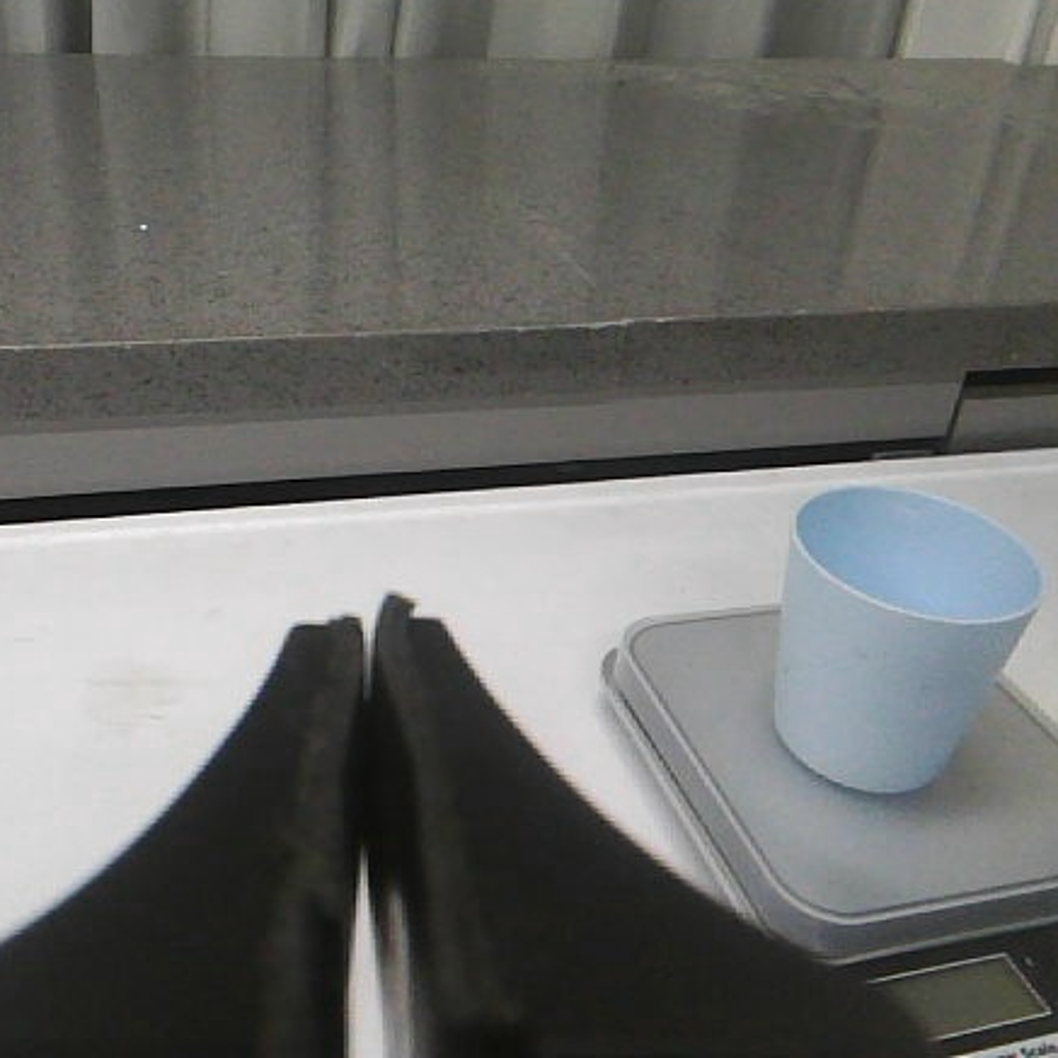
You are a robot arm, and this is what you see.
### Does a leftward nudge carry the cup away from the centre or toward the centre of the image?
toward the centre

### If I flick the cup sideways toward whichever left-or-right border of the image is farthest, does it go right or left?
left

